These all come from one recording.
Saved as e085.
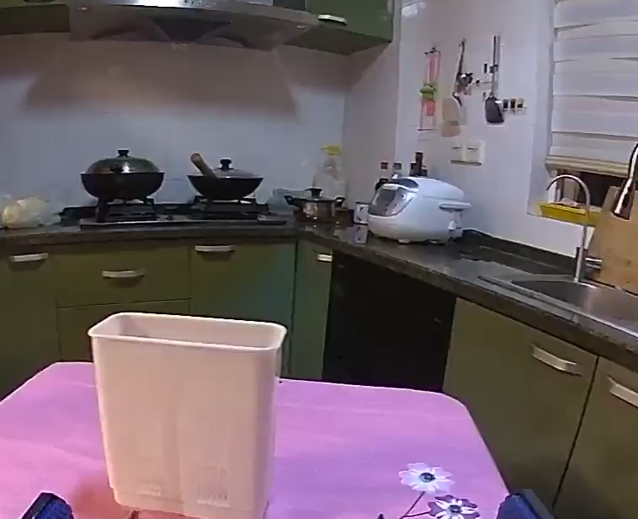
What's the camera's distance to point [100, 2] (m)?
1.56 metres
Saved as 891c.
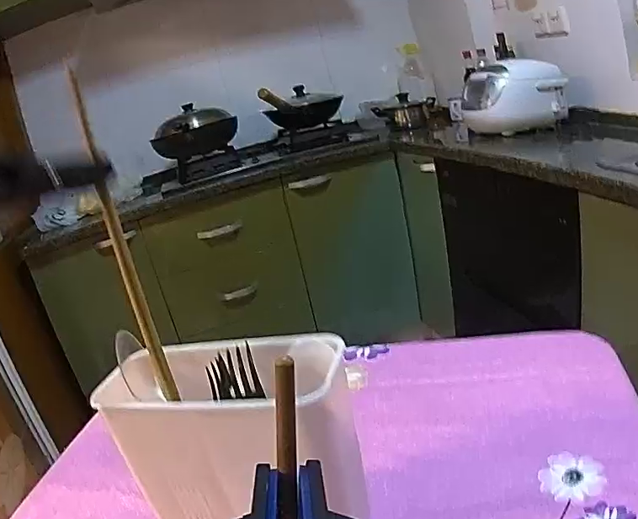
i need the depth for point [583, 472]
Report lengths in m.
0.33 metres
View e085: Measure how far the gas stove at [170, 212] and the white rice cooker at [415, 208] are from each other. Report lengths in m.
0.91 metres
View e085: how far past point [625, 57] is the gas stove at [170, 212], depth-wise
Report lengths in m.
0.59 metres
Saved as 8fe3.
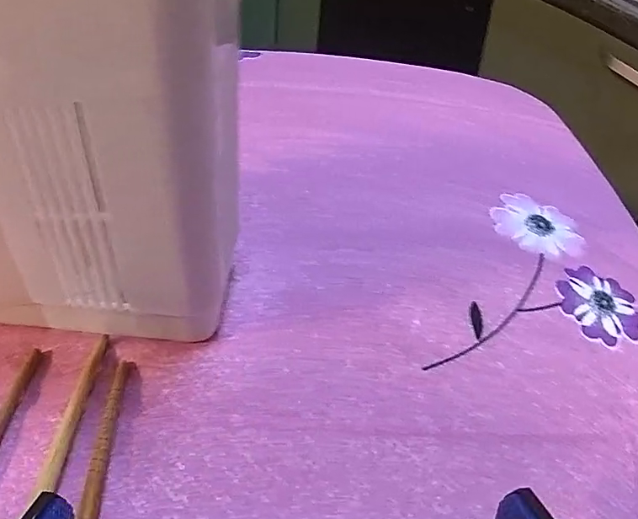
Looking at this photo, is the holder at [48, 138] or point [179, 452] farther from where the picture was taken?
point [179, 452]
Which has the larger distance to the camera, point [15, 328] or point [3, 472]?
point [15, 328]
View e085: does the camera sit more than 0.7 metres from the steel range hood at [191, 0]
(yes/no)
yes
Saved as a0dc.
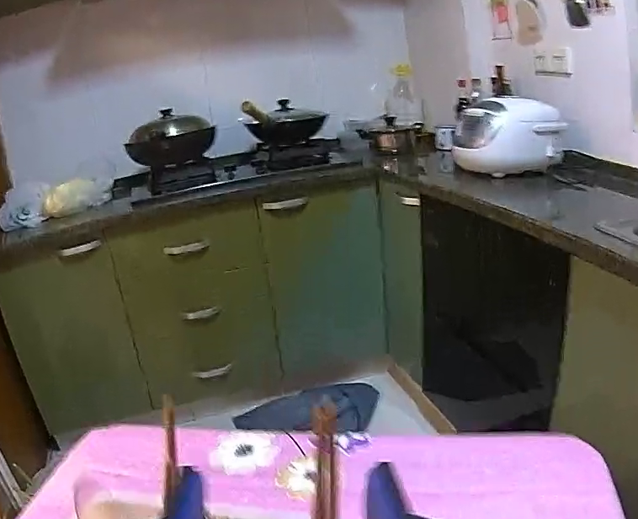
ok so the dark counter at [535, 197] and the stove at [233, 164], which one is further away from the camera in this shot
the stove
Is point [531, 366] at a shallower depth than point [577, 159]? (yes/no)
yes
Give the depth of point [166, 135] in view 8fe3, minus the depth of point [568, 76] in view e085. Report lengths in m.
-1.41 metres
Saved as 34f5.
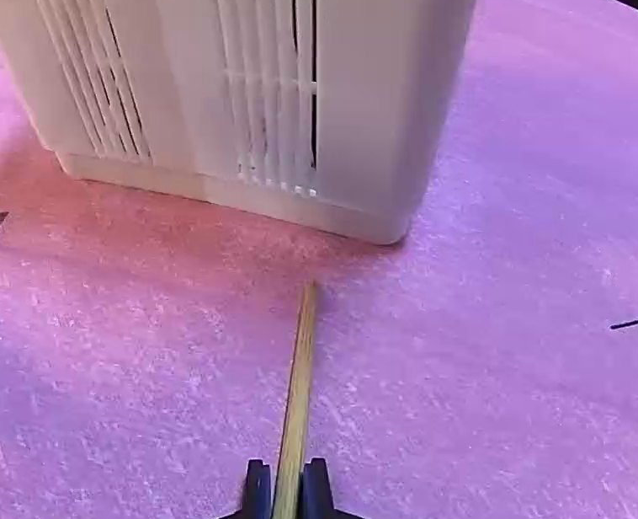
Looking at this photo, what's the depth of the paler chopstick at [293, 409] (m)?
0.13 metres
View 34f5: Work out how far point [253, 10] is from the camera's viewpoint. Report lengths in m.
0.10 metres
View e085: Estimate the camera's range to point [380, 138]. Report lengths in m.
2.25 metres
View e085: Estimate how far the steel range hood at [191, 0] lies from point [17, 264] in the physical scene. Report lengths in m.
1.10 metres
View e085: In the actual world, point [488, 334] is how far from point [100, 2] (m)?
1.63 metres
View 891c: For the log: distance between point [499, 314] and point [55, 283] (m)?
1.36 metres
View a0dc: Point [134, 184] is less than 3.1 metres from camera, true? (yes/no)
yes
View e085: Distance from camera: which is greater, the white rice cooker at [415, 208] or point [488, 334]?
the white rice cooker at [415, 208]
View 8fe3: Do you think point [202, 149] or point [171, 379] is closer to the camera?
point [202, 149]
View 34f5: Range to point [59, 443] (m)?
0.12 metres
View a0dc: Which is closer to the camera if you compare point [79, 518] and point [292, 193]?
point [79, 518]
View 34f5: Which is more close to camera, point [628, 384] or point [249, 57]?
point [249, 57]
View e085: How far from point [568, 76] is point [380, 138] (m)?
0.92 metres
